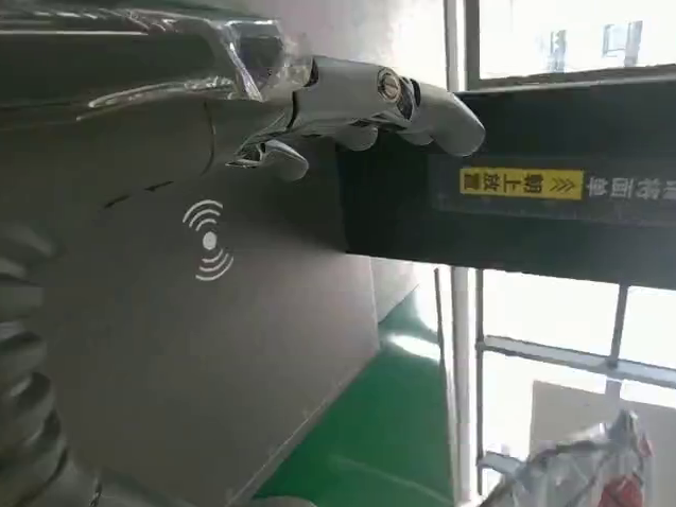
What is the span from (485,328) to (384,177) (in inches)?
101.36

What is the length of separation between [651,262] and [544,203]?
0.288ft

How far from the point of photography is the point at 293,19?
0.37 meters

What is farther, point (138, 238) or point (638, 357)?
point (638, 357)

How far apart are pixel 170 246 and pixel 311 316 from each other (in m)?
0.18

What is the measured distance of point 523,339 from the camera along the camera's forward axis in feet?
8.70

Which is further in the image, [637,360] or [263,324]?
[637,360]

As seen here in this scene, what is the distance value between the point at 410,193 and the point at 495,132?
9.1 cm

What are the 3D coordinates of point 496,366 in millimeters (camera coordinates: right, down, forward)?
(959, 685, 2685)

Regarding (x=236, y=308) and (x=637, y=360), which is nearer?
(x=236, y=308)

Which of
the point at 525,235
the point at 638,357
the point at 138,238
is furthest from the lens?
the point at 638,357

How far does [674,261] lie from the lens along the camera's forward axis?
0.31 metres

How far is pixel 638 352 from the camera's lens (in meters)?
2.31

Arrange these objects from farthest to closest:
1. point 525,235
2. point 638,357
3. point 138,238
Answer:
point 638,357
point 525,235
point 138,238

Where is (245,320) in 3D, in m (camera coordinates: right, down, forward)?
(-0.069, 0.051, 0.346)

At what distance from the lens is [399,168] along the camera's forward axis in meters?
0.40

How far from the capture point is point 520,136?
0.34 m

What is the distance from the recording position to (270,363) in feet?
1.24

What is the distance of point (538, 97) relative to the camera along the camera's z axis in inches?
12.66

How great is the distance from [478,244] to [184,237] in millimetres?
237

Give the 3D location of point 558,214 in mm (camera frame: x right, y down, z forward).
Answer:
(172, -30, 341)

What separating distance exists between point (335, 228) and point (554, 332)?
2476 mm

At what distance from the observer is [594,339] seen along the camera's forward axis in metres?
2.42
